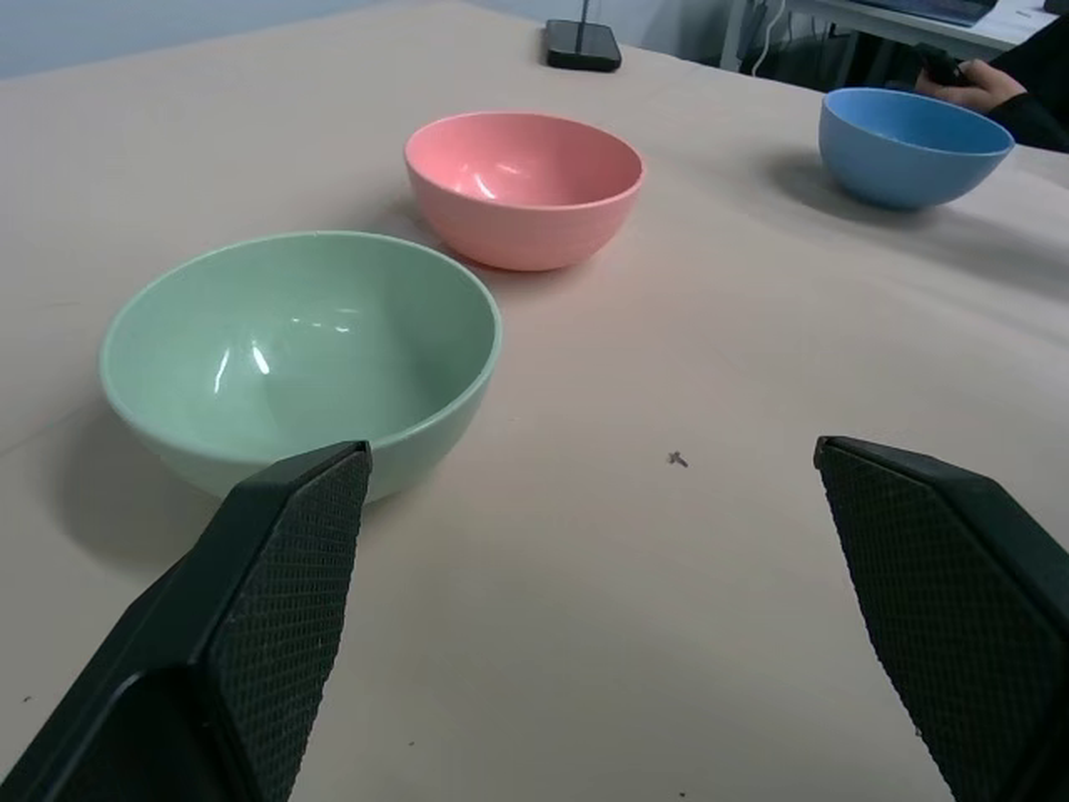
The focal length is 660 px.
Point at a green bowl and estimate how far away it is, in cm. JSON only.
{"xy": [301, 360], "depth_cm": 27.0}
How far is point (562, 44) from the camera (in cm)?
69.4
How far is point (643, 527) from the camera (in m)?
0.236
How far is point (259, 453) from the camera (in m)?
0.235
